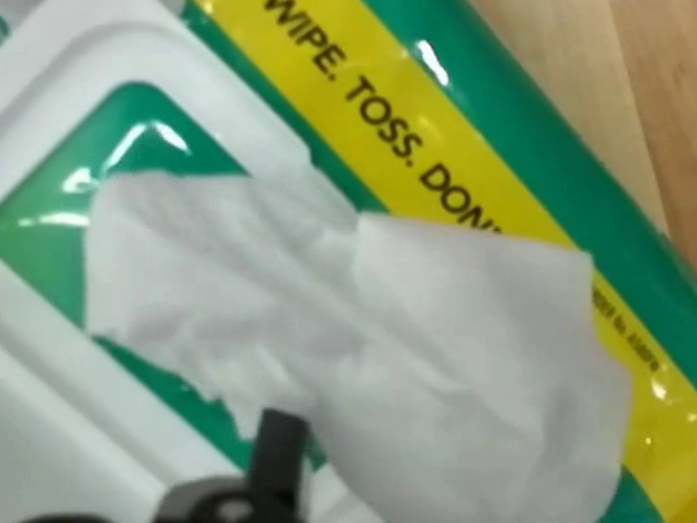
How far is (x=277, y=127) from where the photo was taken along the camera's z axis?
0.17m

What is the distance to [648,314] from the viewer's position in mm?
189

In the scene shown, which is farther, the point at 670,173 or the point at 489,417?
the point at 670,173

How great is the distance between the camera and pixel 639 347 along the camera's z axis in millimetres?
188

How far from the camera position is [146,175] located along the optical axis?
16.9cm

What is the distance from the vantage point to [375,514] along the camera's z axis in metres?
0.18

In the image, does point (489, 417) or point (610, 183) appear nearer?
point (489, 417)

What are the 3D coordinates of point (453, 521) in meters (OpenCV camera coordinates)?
(0.018, 0.045, 0.161)

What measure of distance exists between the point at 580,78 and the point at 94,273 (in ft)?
0.42

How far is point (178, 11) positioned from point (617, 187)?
0.09 m

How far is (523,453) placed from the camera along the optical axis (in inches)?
6.38

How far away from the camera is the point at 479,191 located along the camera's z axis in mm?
180

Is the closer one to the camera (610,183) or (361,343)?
(361,343)

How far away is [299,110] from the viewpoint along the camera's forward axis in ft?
0.57

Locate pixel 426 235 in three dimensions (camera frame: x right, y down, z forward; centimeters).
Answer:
(1.4, -0.4, 16.9)

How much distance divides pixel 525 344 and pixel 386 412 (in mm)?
27

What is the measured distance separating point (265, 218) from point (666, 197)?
4.60 inches

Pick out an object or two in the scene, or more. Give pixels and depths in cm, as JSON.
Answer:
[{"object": "crumpled white wipe", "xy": [453, 387], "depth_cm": 16.0}]
